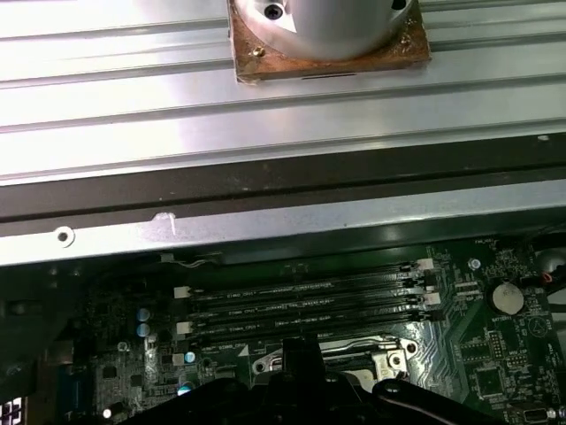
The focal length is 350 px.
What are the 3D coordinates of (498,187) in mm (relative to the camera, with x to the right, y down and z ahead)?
(53, -7, 85)

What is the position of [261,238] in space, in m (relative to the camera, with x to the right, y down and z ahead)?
(-0.005, 0.005, 0.081)

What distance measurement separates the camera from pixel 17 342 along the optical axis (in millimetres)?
143

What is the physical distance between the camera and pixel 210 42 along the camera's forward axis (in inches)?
11.28

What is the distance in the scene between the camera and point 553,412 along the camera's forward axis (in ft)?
0.653

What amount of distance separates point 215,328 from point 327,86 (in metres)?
0.200

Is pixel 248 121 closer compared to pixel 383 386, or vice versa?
pixel 383 386

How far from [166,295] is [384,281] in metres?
0.138

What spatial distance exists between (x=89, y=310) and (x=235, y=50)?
0.215m

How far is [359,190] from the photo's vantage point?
8.3cm

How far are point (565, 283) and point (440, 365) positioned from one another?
109 mm

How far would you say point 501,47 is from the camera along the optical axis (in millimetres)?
292

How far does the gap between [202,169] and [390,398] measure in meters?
0.085

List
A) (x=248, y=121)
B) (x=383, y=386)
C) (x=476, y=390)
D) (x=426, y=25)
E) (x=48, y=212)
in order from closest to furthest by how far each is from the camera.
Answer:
(x=48, y=212), (x=383, y=386), (x=476, y=390), (x=248, y=121), (x=426, y=25)

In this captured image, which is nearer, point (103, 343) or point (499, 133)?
point (103, 343)

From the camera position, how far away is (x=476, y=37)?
0.963 ft

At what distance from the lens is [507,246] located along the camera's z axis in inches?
9.17

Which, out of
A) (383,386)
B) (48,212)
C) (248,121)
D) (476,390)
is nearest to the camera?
(48,212)

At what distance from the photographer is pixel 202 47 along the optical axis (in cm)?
28.5

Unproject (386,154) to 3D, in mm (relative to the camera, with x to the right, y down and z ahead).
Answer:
(25, -15, 84)

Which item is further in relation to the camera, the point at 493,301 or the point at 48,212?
the point at 493,301

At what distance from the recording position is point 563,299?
0.242m

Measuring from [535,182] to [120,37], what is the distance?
0.311 metres
